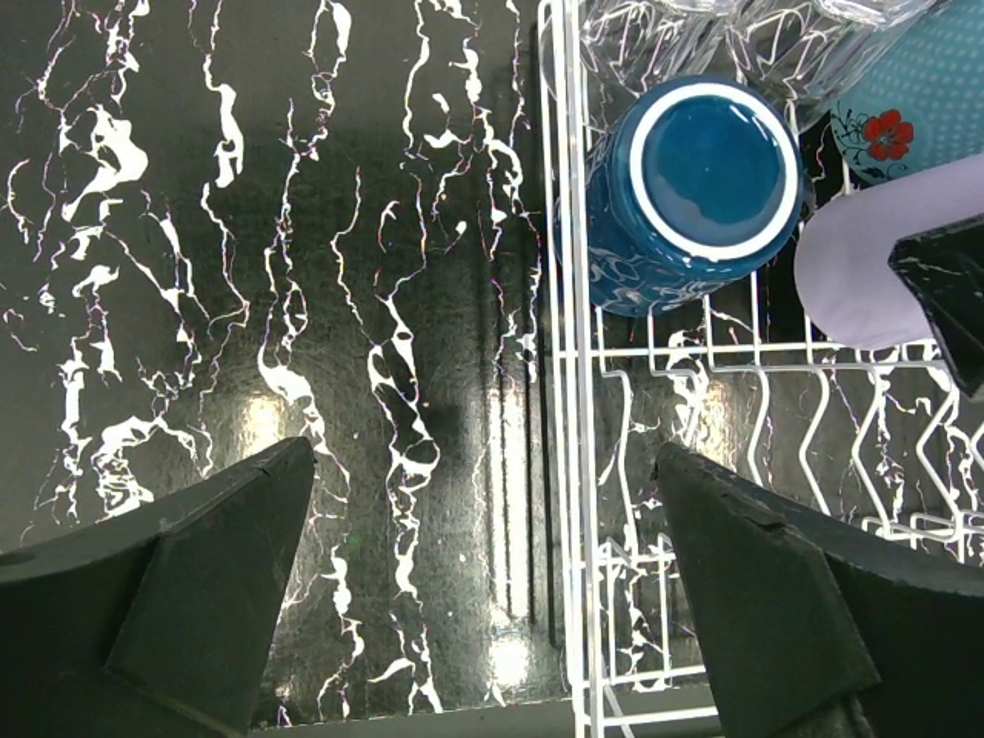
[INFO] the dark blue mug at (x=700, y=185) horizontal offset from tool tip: 8.1 cm to the right.
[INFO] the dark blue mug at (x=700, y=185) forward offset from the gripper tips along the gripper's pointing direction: 12.5 cm.
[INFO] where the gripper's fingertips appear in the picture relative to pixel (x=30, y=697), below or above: Above.
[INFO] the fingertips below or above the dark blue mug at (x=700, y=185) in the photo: Below.
